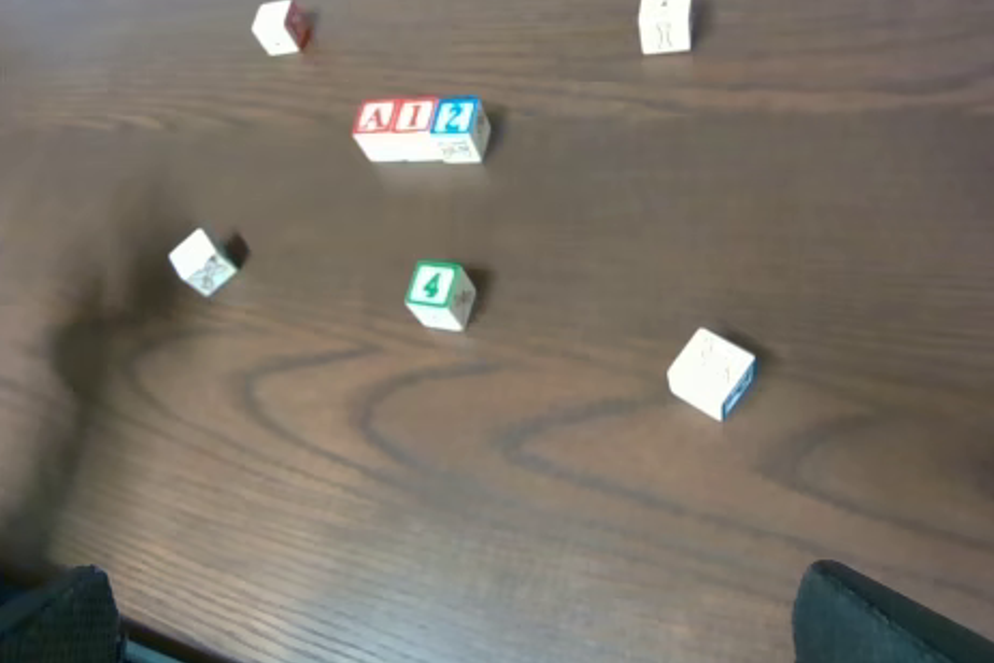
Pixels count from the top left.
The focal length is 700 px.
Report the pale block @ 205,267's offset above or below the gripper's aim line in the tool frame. Down: 0.073 meters
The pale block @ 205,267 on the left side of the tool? Yes
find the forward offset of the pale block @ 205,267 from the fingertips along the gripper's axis 0.405 meters
